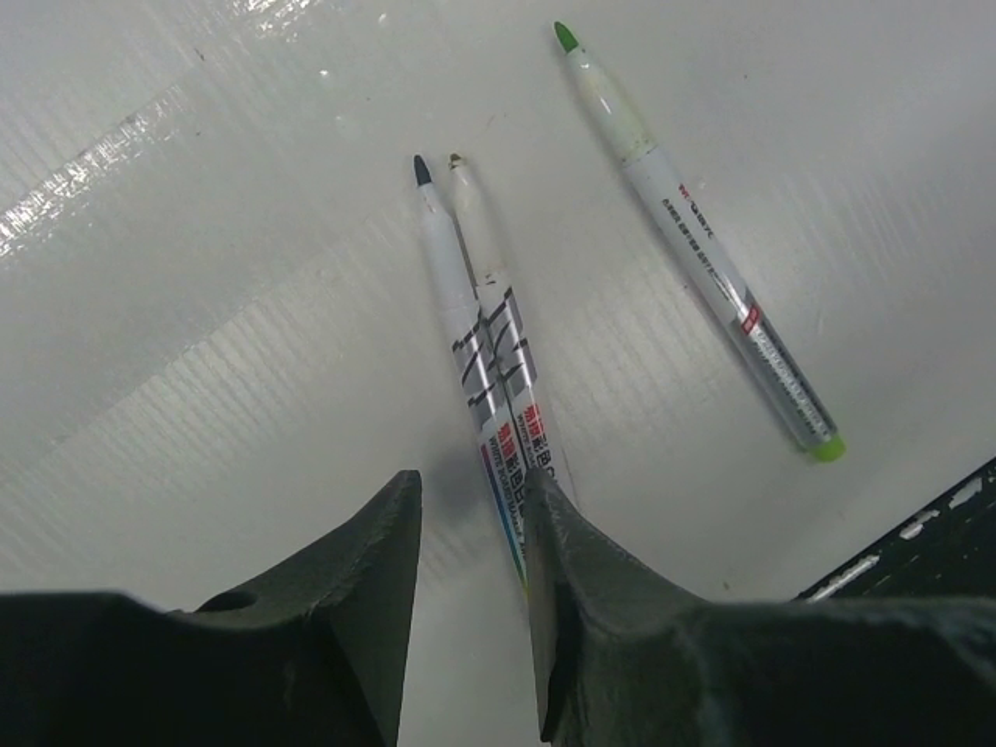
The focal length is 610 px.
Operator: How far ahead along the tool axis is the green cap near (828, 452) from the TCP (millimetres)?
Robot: 15 mm.
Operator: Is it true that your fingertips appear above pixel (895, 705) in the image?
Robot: Yes.
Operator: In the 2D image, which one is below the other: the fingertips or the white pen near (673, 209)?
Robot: The fingertips.
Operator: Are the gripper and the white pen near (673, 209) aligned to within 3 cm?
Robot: No.
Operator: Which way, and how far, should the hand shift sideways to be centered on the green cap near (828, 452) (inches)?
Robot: 3.9 in right.
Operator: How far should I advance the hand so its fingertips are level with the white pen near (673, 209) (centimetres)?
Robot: 4.7 cm.
